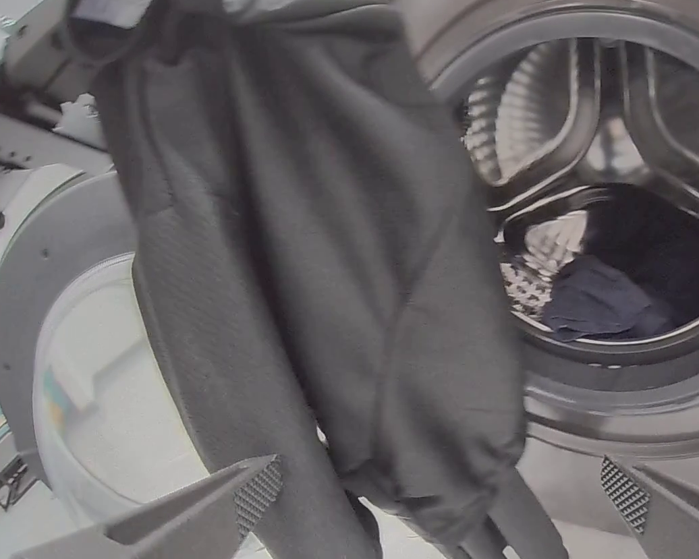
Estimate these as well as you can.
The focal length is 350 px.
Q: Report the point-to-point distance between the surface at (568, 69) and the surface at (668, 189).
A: 0.210m
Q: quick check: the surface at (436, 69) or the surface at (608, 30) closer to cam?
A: the surface at (608, 30)
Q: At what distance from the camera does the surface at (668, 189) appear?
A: 0.326m
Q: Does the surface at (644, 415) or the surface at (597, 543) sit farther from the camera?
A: the surface at (597, 543)
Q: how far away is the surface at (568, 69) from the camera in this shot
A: 0.353m
